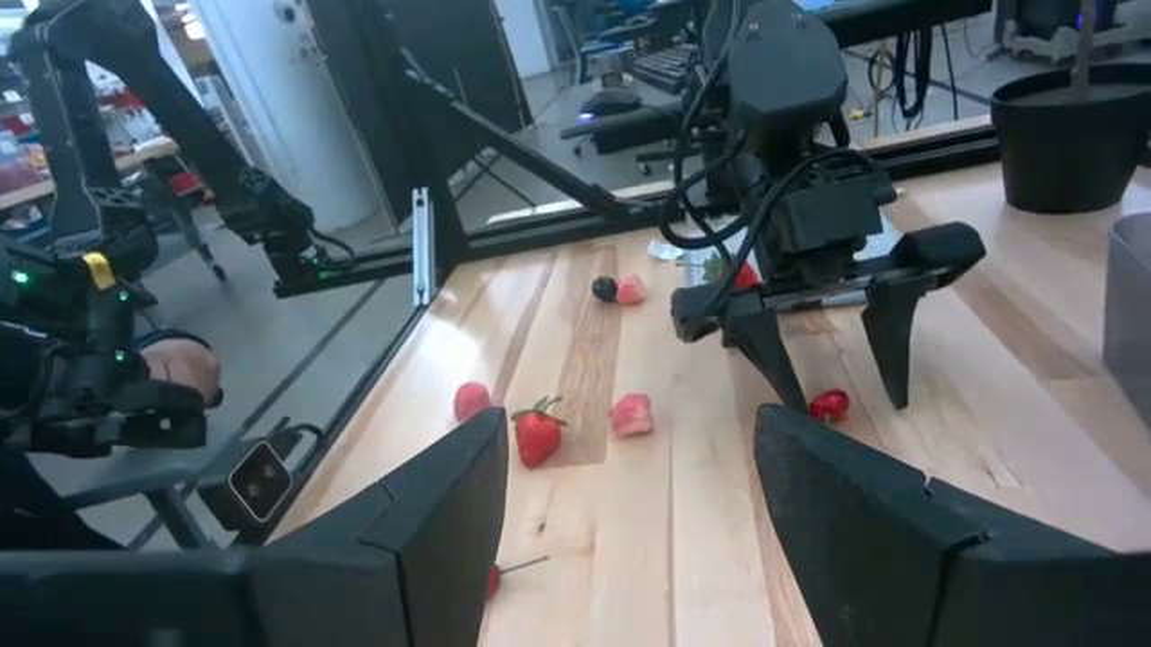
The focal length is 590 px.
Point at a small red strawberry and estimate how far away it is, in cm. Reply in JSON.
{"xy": [536, 428], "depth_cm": 38.6}
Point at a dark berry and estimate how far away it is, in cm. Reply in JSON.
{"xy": [605, 288], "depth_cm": 56.1}
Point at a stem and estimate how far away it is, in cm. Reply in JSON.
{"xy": [1081, 72], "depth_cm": 47.4}
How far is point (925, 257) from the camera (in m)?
0.341
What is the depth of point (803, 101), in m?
0.305
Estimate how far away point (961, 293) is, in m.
0.439
